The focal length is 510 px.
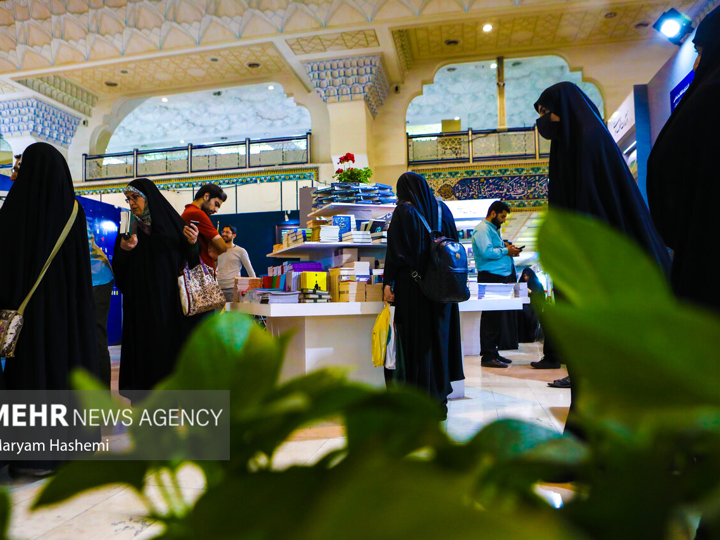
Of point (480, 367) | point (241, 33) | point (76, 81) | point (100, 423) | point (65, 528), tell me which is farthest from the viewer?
point (76, 81)

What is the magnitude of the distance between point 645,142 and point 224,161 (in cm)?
809

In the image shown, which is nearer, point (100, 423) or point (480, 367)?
point (100, 423)

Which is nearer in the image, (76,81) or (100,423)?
(100,423)

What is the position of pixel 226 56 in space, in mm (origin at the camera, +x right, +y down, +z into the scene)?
(-2283, -3645, 8729)

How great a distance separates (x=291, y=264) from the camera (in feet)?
10.8

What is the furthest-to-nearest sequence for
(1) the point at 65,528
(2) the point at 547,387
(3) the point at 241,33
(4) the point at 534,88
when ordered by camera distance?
(4) the point at 534,88 > (3) the point at 241,33 > (2) the point at 547,387 > (1) the point at 65,528

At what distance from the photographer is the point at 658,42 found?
821 cm

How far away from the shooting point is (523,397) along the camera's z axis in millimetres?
2849

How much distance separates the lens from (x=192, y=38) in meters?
7.35

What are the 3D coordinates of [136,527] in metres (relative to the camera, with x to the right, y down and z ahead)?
(-0.63, 0.73, 1.44)

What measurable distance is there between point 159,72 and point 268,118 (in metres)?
4.02

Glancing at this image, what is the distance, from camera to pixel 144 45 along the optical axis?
7.50m

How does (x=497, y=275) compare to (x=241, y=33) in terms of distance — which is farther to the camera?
(x=241, y=33)

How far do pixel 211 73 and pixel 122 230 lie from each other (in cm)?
783

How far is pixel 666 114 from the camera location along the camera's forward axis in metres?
3.15

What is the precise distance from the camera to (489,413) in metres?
2.52

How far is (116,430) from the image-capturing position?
243 cm

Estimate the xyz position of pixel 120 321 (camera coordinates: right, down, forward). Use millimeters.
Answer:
(-3324, 722, 7070)

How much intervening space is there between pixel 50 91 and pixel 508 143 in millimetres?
8219

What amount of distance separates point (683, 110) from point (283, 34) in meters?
6.94

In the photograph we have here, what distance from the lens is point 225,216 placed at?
8.59m

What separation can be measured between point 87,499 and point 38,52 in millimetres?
8310
